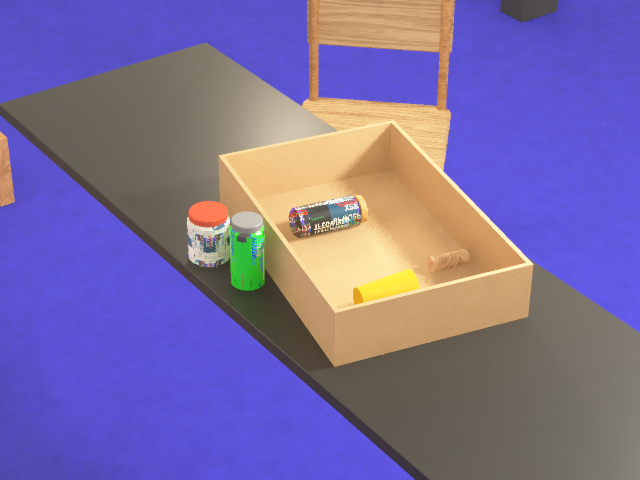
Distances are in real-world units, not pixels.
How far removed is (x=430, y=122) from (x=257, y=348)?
0.826 meters

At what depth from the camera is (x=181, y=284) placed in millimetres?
4533

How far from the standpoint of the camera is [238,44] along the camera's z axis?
5892mm

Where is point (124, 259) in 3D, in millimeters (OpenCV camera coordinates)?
(-593, 59, 4642)

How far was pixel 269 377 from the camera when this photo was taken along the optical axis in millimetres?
4165

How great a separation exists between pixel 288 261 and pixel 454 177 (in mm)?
2261

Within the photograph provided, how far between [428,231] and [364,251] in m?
0.153

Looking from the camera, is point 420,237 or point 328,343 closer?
point 328,343

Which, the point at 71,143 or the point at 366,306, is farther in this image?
the point at 71,143

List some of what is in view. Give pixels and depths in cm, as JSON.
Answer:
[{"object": "cylinder", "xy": [448, 260], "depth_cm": 300.1}]

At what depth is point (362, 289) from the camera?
284.9cm

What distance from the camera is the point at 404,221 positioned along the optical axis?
3166 millimetres

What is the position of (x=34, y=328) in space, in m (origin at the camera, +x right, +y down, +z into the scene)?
(-0.811, 0.251, 4.343)

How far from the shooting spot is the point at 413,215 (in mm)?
3186

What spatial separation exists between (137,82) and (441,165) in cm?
95.7

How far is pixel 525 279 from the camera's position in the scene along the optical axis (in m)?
2.839

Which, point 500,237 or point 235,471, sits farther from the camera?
point 235,471

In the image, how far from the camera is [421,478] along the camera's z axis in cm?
253.2
